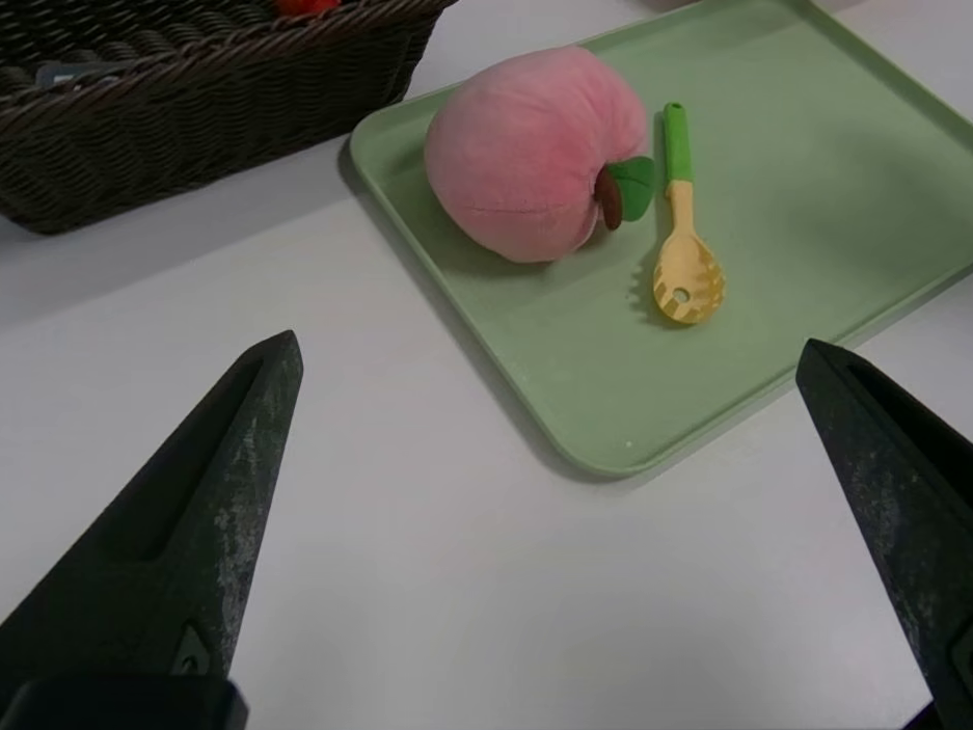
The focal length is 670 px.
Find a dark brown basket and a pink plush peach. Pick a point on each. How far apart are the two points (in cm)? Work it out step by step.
Dark brown basket: at (244, 84), depth ≈ 31.9 cm
Pink plush peach: at (540, 128), depth ≈ 30.5 cm
Offset in the image plane ≈ 14.4 cm
Depth offset = 31.9 - 30.5 = 1.4 cm
Straight-line distance = √(offset in the image plane² + depth offset²) = √(14.4² + 1.4²) = 14.5 cm
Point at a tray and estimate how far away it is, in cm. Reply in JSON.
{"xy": [863, 195], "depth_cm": 41.7}
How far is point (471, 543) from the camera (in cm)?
29.4
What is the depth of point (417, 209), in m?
0.382
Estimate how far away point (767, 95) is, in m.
0.457
